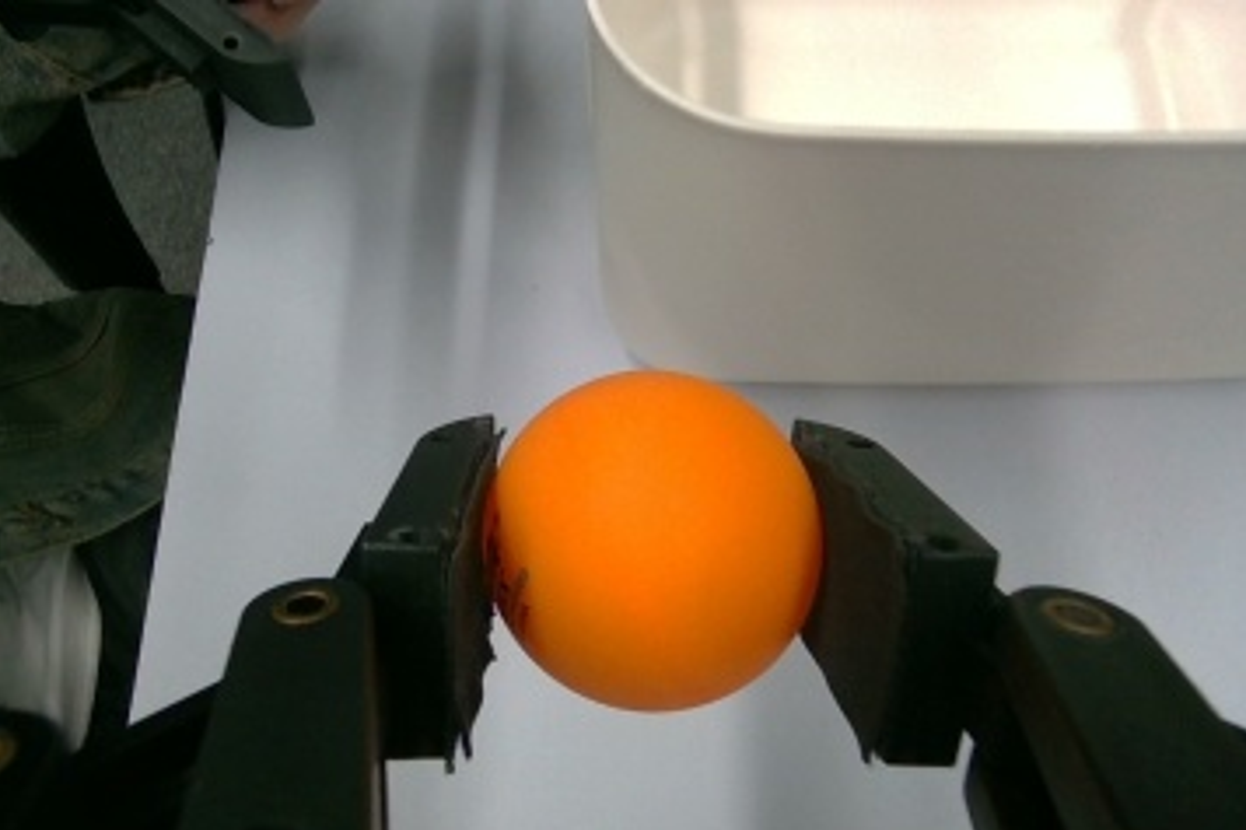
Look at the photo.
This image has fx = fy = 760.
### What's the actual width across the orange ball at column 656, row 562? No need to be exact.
roughly 3 cm

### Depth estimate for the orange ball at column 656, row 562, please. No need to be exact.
7 cm from the camera.

